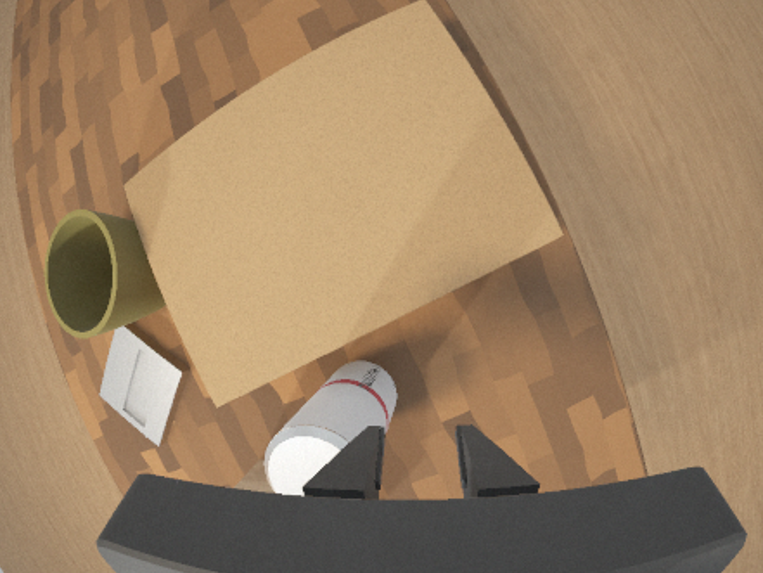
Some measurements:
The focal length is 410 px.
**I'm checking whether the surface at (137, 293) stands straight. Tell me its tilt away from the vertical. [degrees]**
Roughly 5 deg

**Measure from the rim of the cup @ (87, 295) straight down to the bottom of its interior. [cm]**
Roughly 7.9 centimetres

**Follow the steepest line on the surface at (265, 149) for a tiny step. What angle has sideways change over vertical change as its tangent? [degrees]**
Roughly 90 deg

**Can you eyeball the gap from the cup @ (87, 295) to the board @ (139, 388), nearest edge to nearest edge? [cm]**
Roughly 1.1 centimetres

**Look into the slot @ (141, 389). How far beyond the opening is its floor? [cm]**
Roughly 0.4 centimetres

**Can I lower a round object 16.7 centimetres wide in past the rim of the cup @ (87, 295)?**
No

